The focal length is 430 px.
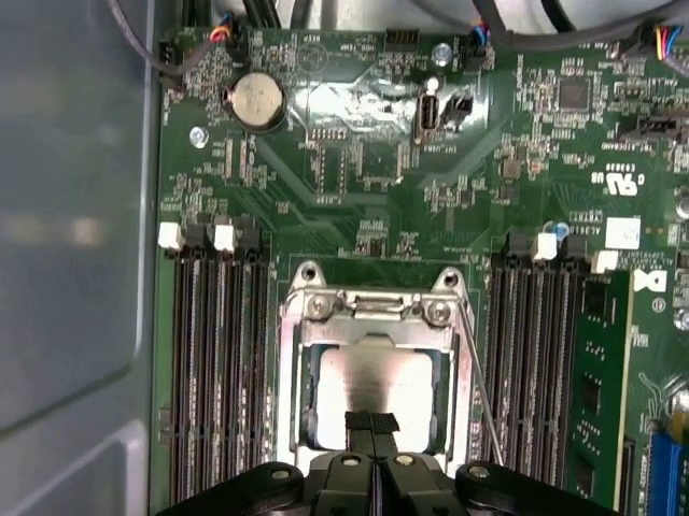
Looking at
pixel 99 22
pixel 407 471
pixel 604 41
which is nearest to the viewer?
pixel 407 471

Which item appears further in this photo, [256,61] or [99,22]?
[256,61]

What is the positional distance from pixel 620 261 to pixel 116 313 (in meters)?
0.191

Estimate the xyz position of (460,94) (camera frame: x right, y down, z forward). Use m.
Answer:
(0.045, -0.066, 0.166)

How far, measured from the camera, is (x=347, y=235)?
0.169 metres

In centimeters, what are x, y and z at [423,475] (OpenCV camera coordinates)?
(1.9, 5.2, 10.3)

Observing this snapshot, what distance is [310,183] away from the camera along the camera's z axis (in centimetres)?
16.8

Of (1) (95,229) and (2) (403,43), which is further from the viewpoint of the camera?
(2) (403,43)

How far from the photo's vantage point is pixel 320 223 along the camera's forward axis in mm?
169

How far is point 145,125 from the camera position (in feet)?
0.538

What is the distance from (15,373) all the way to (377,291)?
0.371 ft

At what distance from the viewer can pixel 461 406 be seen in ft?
0.550

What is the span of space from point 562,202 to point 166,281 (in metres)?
0.159

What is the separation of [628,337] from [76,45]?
0.190 m

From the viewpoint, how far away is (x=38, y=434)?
11.5 cm

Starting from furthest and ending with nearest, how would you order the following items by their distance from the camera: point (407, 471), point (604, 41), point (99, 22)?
point (604, 41) → point (99, 22) → point (407, 471)

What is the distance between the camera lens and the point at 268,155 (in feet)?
0.553

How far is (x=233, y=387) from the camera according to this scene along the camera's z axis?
170 millimetres

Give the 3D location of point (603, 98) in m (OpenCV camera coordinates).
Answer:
(0.101, -0.064, 0.164)

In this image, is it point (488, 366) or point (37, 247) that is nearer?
point (37, 247)

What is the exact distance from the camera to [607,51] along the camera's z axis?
0.535ft

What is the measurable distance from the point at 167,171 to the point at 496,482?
6.15 inches

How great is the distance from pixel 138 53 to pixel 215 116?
3.4cm
